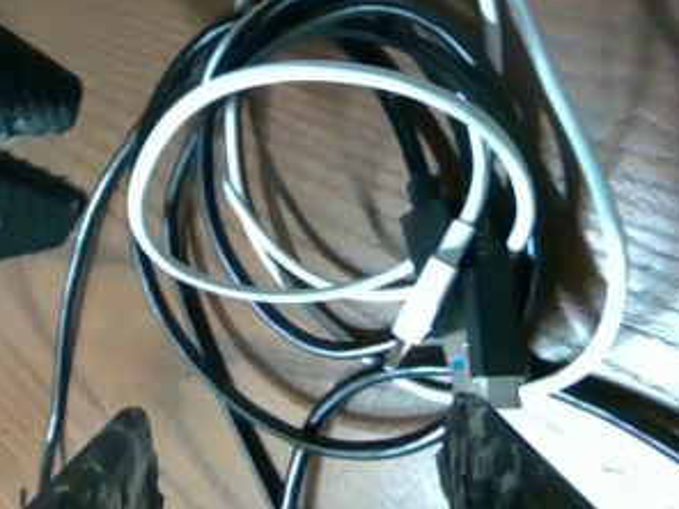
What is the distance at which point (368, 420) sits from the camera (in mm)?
188

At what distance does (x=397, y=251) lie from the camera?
0.568 feet

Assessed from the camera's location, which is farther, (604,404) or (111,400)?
(111,400)

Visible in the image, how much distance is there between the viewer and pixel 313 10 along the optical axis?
0.162 m

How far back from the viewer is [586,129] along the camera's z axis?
0.142m

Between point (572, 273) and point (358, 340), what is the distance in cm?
5.6

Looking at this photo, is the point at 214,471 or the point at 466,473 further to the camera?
the point at 214,471

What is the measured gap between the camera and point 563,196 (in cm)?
14.7

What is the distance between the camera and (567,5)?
13.9 centimetres

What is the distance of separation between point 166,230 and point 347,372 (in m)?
0.070

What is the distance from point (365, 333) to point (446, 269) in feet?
0.160

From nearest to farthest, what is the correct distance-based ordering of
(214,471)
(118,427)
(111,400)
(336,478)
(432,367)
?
(118,427) < (432,367) < (336,478) < (214,471) < (111,400)

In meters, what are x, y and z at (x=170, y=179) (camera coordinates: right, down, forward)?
(-0.048, -0.021, 0.209)

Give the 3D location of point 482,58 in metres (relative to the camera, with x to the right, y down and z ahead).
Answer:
(0.028, -0.039, 0.148)

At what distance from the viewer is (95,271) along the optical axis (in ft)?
0.828

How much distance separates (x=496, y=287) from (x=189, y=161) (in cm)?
10.0

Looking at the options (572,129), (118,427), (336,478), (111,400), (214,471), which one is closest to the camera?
(118,427)

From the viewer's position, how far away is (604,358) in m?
0.149

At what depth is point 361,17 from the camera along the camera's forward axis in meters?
0.155

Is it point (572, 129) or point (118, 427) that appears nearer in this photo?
point (118, 427)

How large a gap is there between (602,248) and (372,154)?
0.055 metres

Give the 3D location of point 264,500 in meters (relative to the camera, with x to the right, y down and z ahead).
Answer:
(-0.022, 0.070, 0.215)

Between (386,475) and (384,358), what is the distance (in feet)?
0.106
